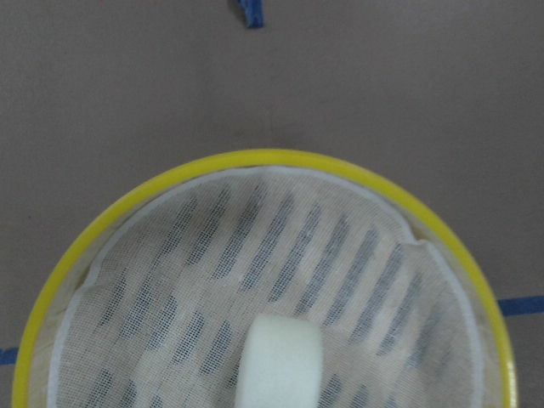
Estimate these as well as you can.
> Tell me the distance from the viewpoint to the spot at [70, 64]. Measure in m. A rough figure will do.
0.23 m
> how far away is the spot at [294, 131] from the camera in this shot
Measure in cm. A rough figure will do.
23 cm
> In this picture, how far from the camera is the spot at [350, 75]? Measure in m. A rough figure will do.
0.23 m
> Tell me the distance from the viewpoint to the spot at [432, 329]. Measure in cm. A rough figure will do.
20 cm
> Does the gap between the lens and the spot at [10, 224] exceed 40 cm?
No
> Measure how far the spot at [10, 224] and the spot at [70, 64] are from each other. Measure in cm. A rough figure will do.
10 cm
